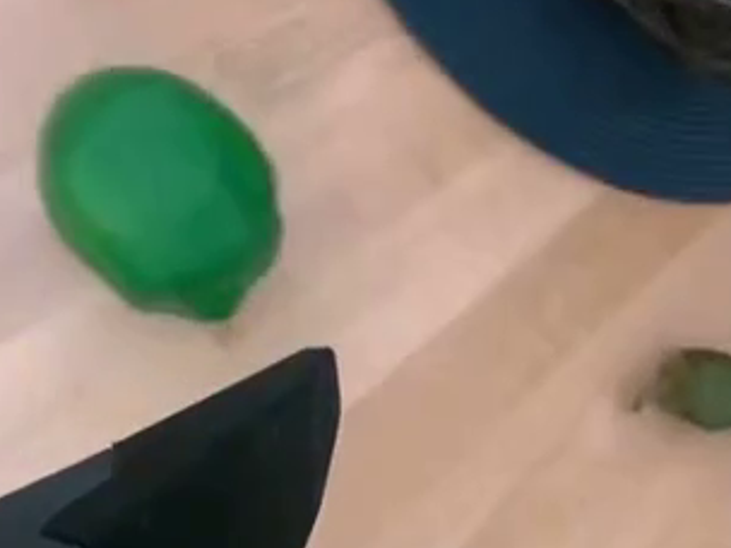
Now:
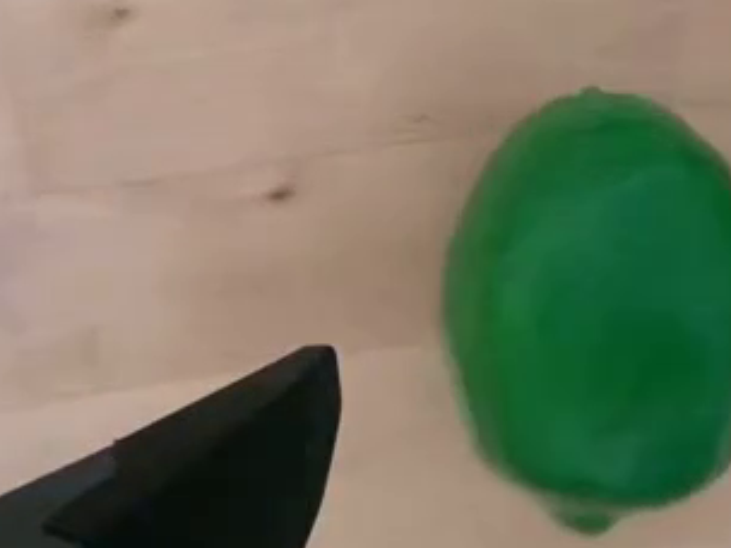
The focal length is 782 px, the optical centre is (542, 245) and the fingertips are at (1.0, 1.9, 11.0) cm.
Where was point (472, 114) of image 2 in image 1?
[28, 137]
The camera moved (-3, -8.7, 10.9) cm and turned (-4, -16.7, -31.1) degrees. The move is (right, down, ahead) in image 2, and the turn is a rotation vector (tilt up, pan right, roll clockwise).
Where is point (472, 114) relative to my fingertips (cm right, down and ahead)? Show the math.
In image 1: (28, 137)
Lens distortion: small
With the camera's turn undone = (28, 137) rotated by (4, 16.7, 31.1) degrees = (417, -72)
Disparity in y = -72 - 114 = -186 px
Pixels from centre = -72 - 245 = -317 px
Depth = (focal length × move down - pixels from centre × move ahead) / disparity = (782 × (-8.7) - (-317) × 10.9) / (-186) = (-6803.4 - (-3455.3)) / (-186) = -3348.1 / (-186) = 18.0 cm
Right of the camera = (x - centre x) × depth / focal length = (472 - 542) × 18.0 / 782 = -1.6 cm
Down from the camera = (y - centre y) × depth / focal length = (114 - 245) × 18.0 / 782 = -3.0 cm
From the fingertips = (right, down, depth) - fingertips = (-1.6, -3.0, 18.0) - (1.0, 1.9, 11.0) = (-2.6, -4.9, 7.0) cm
If I closed now, would that point be between the fingertips? no
